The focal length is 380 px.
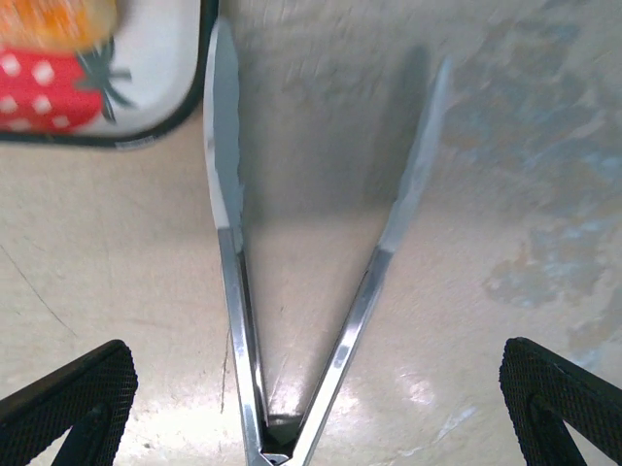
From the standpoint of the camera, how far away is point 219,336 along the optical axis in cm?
19.3

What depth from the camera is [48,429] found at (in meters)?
0.07

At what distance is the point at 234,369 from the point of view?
7.60 inches

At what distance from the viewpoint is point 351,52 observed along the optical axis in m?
0.19

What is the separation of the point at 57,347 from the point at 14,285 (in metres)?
0.04

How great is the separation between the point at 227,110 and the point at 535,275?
0.17 m

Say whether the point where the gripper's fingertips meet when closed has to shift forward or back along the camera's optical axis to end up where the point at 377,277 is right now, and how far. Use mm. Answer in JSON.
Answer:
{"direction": "forward", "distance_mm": 97}

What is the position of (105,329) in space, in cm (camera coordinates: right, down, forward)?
(-10.4, 5.0, 19.2)

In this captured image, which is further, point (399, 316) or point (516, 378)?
point (399, 316)

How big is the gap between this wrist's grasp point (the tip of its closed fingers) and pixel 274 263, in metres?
0.10

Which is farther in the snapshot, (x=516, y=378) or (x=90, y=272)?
(x=90, y=272)

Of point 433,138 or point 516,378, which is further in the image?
point 433,138

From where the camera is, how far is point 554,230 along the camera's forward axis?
0.633 ft

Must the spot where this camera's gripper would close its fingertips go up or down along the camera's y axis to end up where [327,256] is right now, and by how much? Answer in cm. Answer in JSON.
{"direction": "up", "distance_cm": 2.0}

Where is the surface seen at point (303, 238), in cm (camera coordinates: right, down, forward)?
(-0.4, 0.4, 19.2)

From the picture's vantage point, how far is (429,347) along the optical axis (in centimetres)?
19.4

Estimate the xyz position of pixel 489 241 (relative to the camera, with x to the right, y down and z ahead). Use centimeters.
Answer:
(9.1, 0.5, 19.3)

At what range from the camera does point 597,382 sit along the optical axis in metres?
0.07

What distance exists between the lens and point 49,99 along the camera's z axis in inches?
7.29

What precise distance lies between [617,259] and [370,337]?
13.3 cm

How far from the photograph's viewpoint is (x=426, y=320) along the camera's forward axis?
0.19 meters

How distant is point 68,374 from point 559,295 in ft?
0.70

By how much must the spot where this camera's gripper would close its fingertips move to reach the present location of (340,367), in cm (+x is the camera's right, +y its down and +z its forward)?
(1.4, 3.7, 9.8)

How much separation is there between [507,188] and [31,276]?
246 millimetres

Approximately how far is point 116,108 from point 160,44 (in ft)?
0.13
